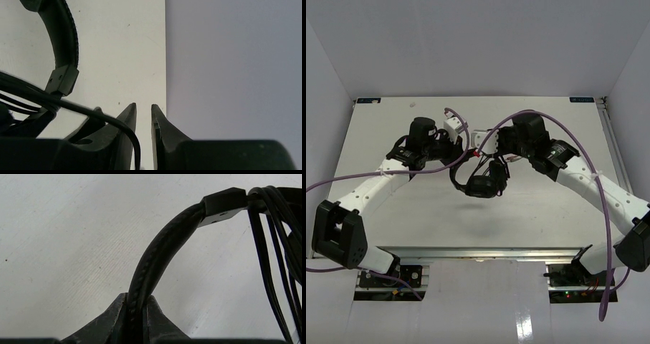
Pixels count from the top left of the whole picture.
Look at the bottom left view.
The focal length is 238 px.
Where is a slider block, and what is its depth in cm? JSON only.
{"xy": [223, 202], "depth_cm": 13.2}
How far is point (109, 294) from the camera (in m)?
0.320
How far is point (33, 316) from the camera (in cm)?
29.6
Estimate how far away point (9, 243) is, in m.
0.305
